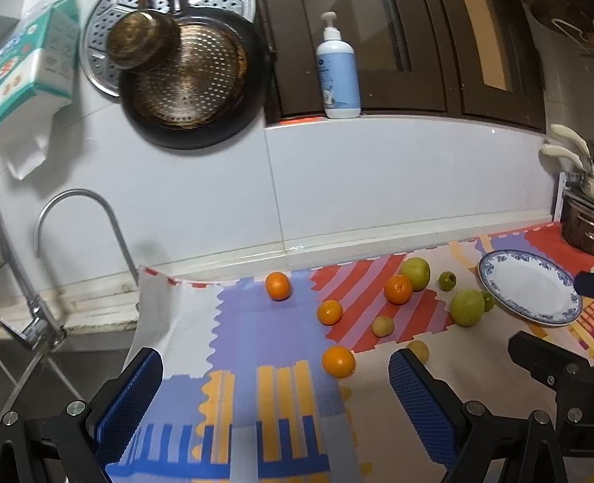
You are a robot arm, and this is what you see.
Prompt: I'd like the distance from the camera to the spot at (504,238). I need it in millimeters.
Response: About 470 mm

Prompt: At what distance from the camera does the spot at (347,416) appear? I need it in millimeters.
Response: About 218 mm

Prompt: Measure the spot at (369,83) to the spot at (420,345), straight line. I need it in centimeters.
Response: About 43.0 cm

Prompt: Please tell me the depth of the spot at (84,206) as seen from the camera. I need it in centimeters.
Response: About 37.7 cm

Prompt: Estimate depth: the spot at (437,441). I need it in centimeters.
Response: About 5.9 cm

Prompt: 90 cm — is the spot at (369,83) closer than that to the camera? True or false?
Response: True

